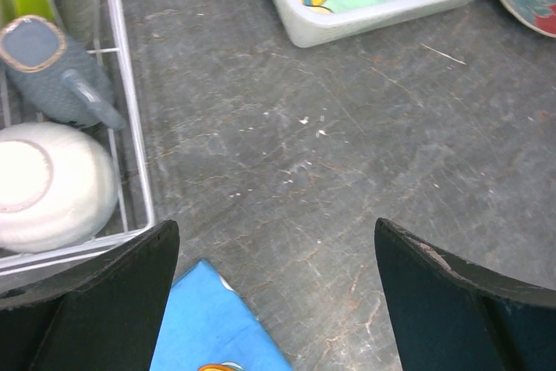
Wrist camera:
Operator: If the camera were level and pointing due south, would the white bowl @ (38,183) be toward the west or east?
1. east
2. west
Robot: 1
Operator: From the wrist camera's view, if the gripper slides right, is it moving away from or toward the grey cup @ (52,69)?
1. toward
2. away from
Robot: 2
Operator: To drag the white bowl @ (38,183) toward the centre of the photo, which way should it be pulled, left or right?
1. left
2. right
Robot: 2
